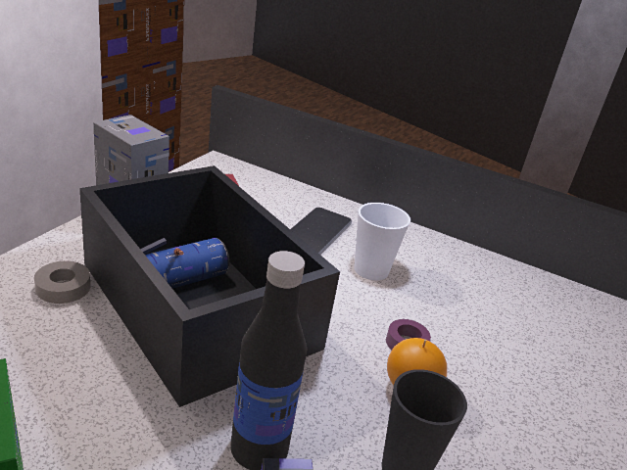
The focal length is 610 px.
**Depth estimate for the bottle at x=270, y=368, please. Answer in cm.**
52.4 cm

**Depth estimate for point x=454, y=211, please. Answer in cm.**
103.8 cm

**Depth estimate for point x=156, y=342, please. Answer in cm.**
66.3 cm

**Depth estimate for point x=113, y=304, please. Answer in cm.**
76.7 cm

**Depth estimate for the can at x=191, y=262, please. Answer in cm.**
79.9 cm

